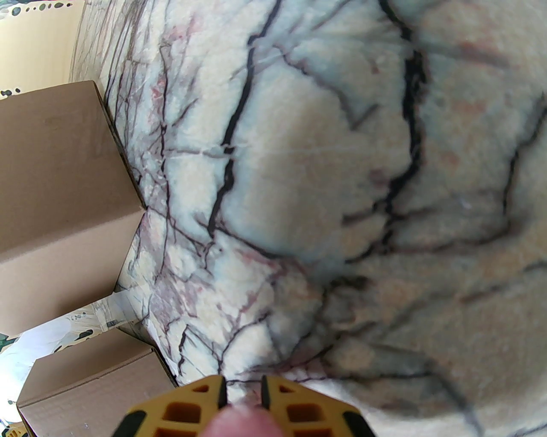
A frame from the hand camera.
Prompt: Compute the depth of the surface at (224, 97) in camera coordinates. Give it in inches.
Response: 3.6in.

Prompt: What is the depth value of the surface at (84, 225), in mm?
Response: 140mm.

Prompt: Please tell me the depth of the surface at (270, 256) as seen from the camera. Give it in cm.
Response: 9.6cm.

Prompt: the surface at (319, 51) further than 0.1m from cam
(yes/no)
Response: No.

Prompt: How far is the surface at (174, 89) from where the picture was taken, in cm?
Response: 11.4cm.

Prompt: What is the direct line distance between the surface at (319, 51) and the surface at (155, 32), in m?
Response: 0.099m.

